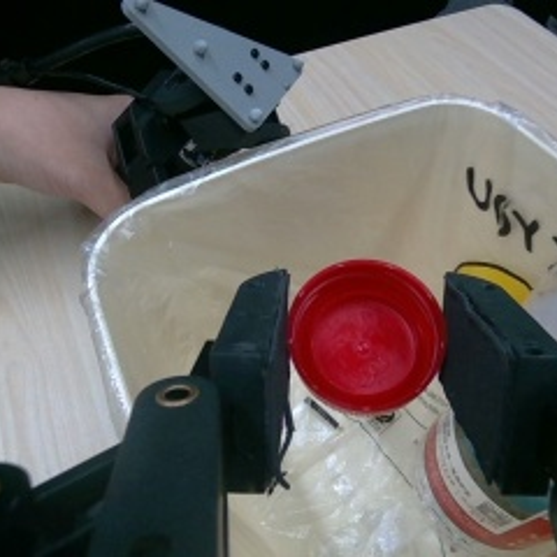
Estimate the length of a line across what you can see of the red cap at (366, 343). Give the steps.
Real size ≈ 2.8 cm
Endpoints: (366, 261), (366, 414)
Size in the image = 414 - 261 = 153 px
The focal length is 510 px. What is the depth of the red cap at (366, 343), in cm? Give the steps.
Depth = focal length * real size / size in the image = 510 * 2.8 / 153 = 9.3 cm
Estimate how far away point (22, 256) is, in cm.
32.6
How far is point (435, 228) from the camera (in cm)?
23.3
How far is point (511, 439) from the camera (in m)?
0.074
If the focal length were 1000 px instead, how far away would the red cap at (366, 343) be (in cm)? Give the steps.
Depth = focal length * real size / size in the image = 1000 * 2.8 / 153 = 18.3 cm
